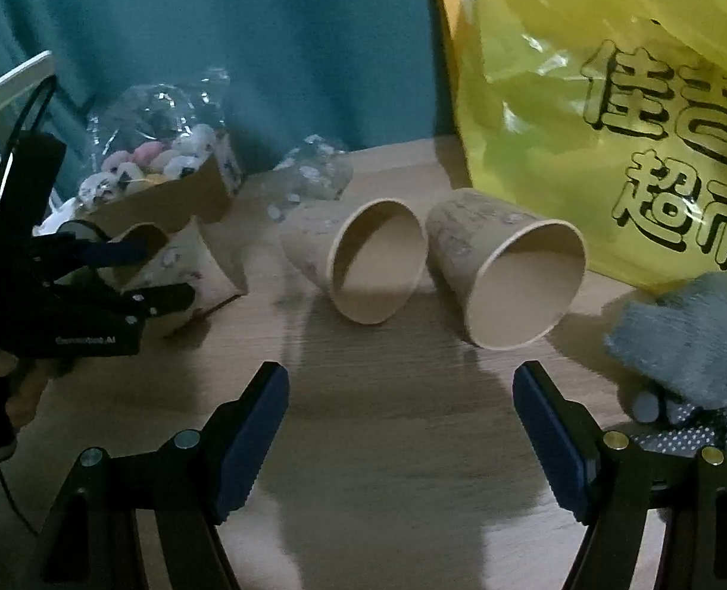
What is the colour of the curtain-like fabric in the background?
The fabric in the background is teal.
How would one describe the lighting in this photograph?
The lighting is rather dim, with soft shadows cast across the table.
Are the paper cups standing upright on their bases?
No, they are not.
In this picture, how far from the camera is the spot at x=193, y=248? No need to be exact.
23 cm
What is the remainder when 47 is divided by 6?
The remainder is 5.
